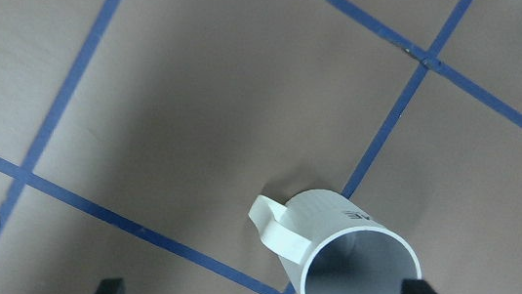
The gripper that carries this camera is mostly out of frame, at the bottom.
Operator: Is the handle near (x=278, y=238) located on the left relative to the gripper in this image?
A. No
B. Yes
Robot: A. No
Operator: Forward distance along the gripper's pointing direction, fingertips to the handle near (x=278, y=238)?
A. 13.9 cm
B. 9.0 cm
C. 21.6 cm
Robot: A. 13.9 cm
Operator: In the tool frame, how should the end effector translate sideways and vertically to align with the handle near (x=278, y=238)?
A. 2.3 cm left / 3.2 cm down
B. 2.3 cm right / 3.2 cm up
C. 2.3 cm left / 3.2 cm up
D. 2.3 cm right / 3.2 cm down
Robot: D. 2.3 cm right / 3.2 cm down
